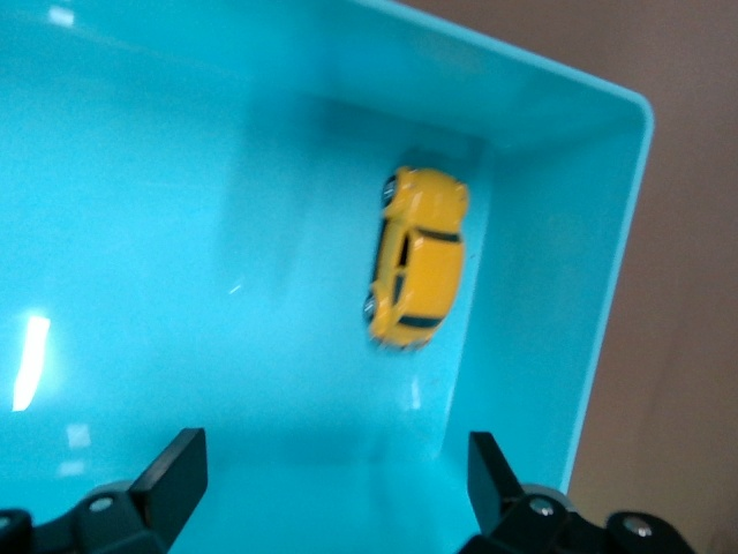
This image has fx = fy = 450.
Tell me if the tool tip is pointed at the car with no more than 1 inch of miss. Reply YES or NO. NO
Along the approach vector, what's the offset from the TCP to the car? approximately 3.6 inches
